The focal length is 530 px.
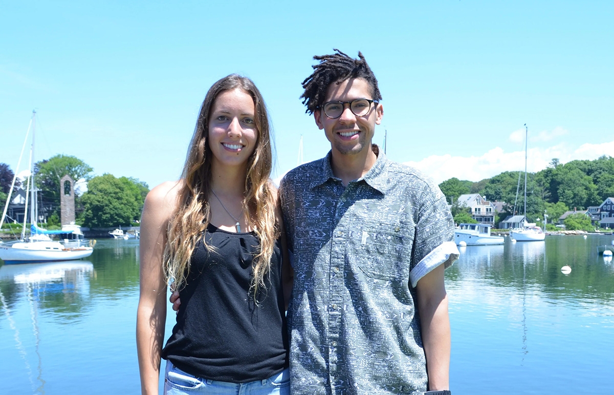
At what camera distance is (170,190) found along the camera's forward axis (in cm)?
272

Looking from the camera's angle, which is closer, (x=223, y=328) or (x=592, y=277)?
(x=223, y=328)

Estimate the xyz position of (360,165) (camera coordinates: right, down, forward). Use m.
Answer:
(0.27, -0.16, 2.67)

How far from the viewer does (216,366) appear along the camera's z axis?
2467mm

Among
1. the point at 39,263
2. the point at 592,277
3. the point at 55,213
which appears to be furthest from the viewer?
the point at 55,213

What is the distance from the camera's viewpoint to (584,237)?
7431 centimetres

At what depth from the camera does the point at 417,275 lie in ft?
8.36

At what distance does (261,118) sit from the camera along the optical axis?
285 centimetres

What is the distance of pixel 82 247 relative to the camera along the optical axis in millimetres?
42031

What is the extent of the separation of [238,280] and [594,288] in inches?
953

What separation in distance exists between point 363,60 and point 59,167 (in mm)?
83796

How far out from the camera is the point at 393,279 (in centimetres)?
253

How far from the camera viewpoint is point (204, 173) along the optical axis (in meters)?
2.84

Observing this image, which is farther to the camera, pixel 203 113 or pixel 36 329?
pixel 36 329

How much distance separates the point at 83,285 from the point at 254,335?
25482mm

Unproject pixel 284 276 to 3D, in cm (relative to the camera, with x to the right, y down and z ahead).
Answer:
(-12, 43, 290)

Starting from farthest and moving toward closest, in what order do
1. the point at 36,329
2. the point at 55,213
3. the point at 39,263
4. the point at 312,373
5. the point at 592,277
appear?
the point at 55,213, the point at 39,263, the point at 592,277, the point at 36,329, the point at 312,373

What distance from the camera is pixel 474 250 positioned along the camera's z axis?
153 feet

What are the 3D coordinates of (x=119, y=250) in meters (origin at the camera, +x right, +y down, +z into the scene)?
(-17.84, 5.08, 50.22)

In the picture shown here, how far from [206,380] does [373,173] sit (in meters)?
1.27

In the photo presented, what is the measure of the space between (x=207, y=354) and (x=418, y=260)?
1109mm

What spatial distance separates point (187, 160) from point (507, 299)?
19.4 metres

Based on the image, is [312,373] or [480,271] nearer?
[312,373]
